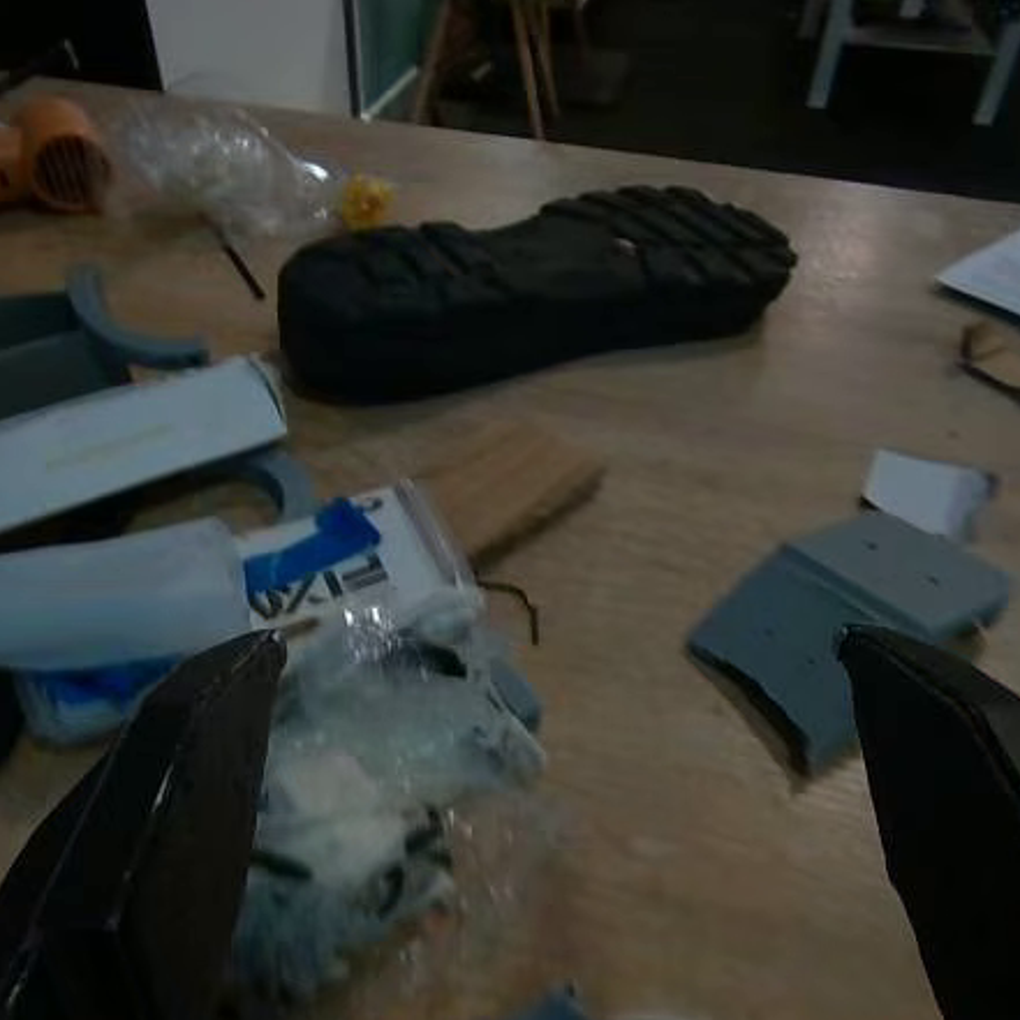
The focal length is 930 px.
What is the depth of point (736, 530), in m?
0.264
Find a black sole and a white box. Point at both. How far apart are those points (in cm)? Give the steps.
Black sole: at (528, 269), depth ≈ 31.7 cm
White box: at (26, 468), depth ≈ 25.5 cm
Gap across the image ≈ 15.8 cm
Depth gap = 31.7 - 25.5 = 6.2 cm
Total distance = sqrt(gap across the image^2 + depth gap^2) = sqrt(15.8^2 + 6.2^2) = 17.0 cm
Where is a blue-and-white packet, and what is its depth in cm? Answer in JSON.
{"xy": [297, 586], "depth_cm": 22.7}
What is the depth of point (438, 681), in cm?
19.4
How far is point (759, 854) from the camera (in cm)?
19.1
